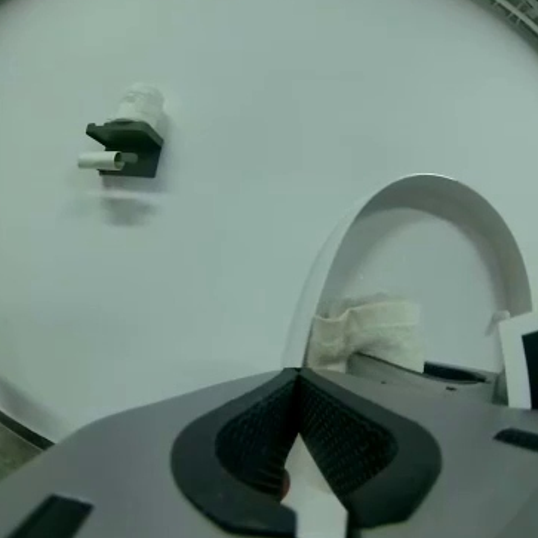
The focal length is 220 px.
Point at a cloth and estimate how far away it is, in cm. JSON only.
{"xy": [378, 326], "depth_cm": 15.1}
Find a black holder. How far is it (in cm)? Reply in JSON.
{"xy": [129, 137], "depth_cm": 39.1}
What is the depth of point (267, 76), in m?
0.483
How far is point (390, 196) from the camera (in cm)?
22.9
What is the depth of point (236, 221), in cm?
49.3
